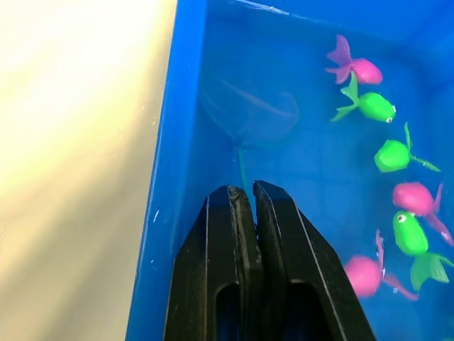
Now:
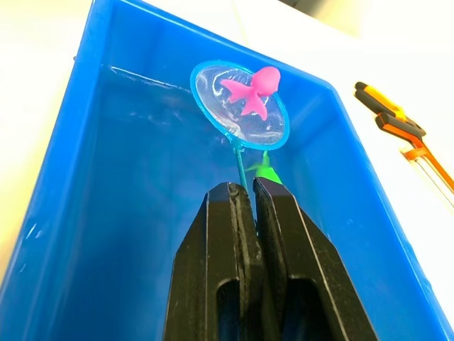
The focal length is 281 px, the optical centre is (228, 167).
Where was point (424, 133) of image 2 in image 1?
out of view
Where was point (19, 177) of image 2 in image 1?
[121, 129]
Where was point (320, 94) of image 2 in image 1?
out of view
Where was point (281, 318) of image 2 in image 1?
on the gripper
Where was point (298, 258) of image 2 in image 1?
on the gripper
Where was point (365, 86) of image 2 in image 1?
out of view
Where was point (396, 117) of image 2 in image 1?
out of view
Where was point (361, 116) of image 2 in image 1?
out of view
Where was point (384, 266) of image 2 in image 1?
out of view
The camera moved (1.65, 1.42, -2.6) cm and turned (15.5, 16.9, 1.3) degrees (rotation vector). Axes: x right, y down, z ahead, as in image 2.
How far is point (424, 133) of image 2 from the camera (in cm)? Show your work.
Same point in image 1: out of view, so can't triangulate
Depth ≈ 54.2 cm
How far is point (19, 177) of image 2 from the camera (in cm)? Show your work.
Same point in image 1: (121, 129)
Lens distortion: small
Corrected for the turn = (121, 129) rotated by (-15.5, -16.9, -1.3) degrees = (10, 210)
Shift in y = 210 - 177 = 33 px
Pixels from centre = 210 - 167 = 43 px
Depth = (focal length × move down - pixels from centre × move ahead) / shift = (281 × 1.42 - 43 × (-2.6)) / 33 = (399.02 - (-111.8)) / 33 = 510.82 / 33 = 15.5 cm
